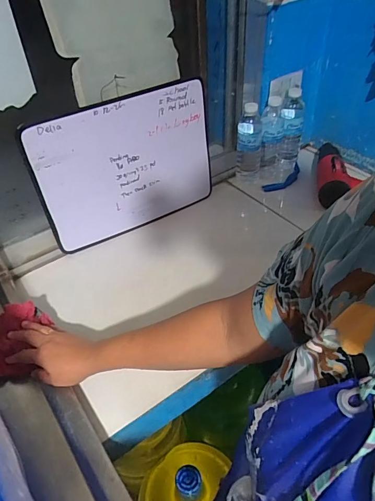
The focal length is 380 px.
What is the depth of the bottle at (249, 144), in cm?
97.1
